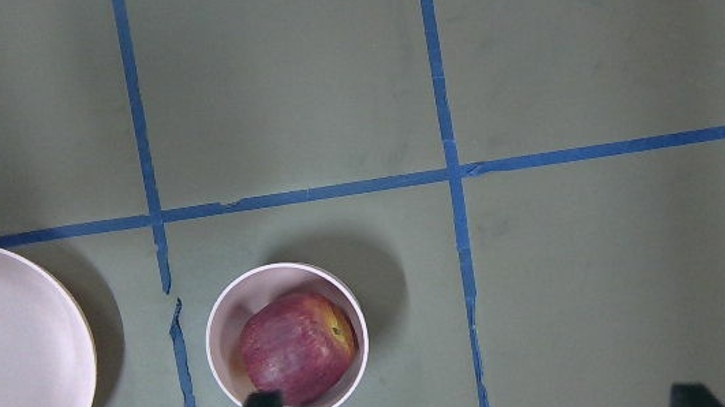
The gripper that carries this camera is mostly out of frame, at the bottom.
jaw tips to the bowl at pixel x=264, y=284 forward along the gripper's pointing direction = 0.342 meters
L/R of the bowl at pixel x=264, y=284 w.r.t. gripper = Left
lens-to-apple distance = 0.466 meters
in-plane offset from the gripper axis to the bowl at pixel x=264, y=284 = Left: 0.145 meters and down: 0.067 meters
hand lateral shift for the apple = Left: 0.106 meters
